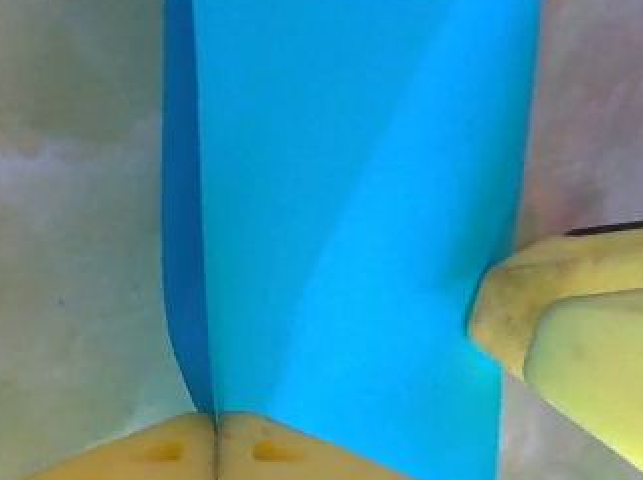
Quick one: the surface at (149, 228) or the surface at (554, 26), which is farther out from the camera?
Between the surface at (554, 26) and the surface at (149, 228), the more distant from the lens is the surface at (554, 26).
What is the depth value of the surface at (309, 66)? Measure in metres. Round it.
The surface at (309, 66) appears at a camera distance of 0.11 m.
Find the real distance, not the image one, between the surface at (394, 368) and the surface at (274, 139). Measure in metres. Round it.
Taking depth into account, the surface at (394, 368) and the surface at (274, 139) are 0.06 m apart.
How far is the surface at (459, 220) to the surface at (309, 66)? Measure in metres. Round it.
The Euclidean distance from the surface at (459, 220) to the surface at (309, 66) measures 0.05 m.
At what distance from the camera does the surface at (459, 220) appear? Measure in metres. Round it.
The camera sees the surface at (459, 220) at a depth of 0.15 m.
